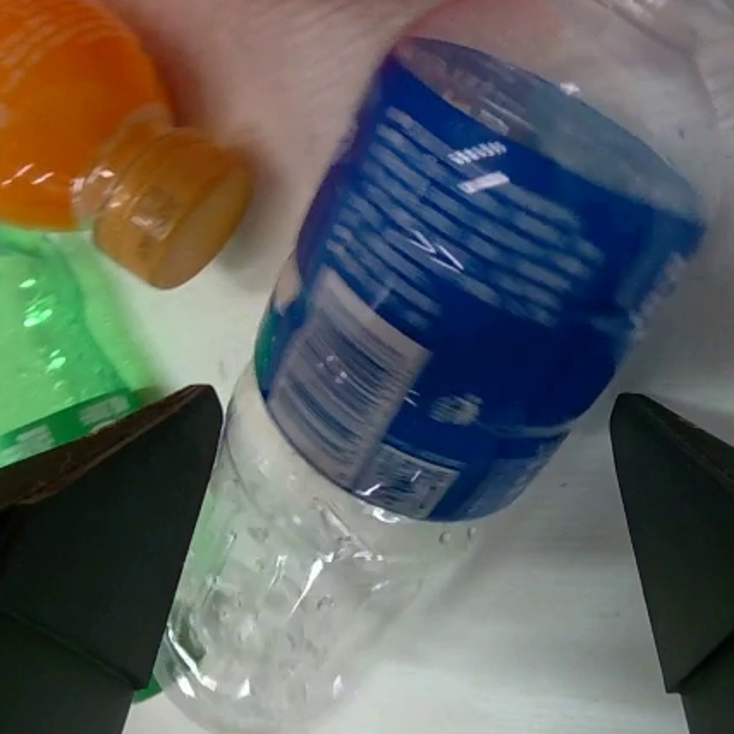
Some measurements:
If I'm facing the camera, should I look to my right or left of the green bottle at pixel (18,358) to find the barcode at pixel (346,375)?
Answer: left
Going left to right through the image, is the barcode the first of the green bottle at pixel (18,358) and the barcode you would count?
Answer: no
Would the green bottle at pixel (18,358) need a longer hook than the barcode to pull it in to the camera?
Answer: yes
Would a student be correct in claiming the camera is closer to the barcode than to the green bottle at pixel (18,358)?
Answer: yes
